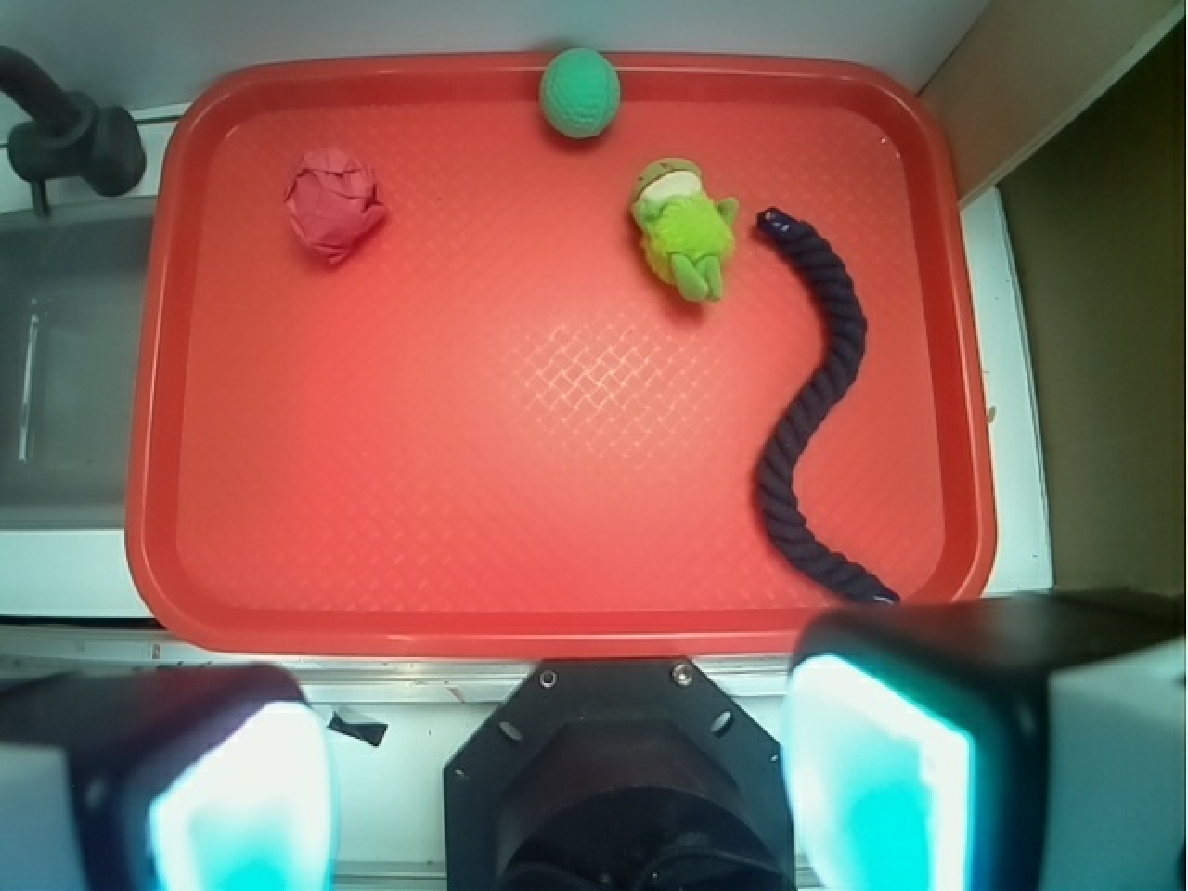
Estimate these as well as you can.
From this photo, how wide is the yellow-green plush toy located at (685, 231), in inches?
1.9
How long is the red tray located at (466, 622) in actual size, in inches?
16.2
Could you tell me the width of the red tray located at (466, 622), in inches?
10.1
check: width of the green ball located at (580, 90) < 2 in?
Yes.
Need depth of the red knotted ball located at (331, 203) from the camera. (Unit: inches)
10.9
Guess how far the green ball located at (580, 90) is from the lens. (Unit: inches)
11.5
